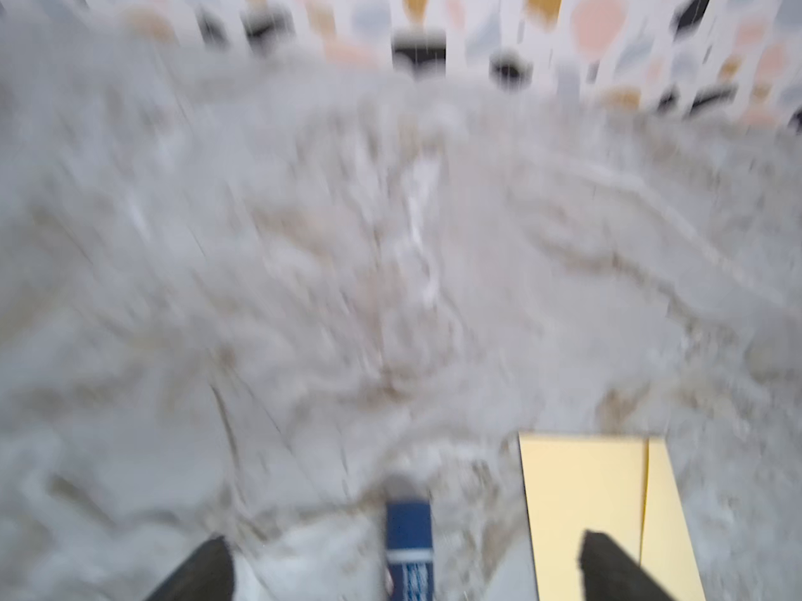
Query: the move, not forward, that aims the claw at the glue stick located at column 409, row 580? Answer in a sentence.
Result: 0.002m right and 0.123m down should do it.
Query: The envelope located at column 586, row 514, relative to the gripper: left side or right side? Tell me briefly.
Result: Should be right.
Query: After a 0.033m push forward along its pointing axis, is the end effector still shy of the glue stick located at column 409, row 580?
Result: yes
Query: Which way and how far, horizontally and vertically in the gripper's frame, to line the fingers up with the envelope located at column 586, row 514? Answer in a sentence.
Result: It's 0.114m right and 0.134m down.
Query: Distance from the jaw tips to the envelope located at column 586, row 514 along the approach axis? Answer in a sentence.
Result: It's 0.127m.
